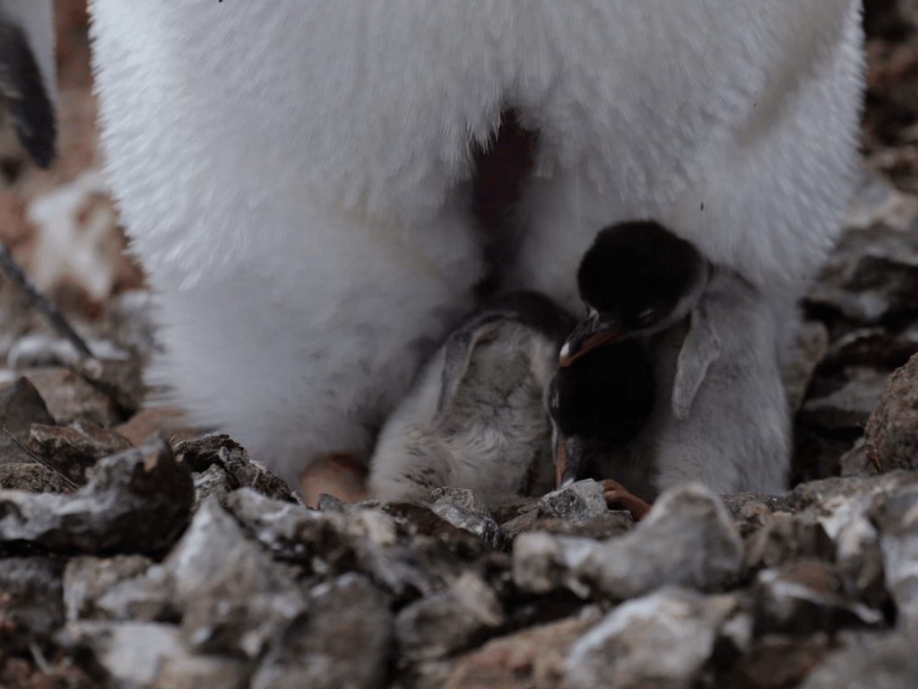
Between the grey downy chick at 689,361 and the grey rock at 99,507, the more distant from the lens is the grey downy chick.
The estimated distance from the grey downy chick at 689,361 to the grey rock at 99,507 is 22 cm.
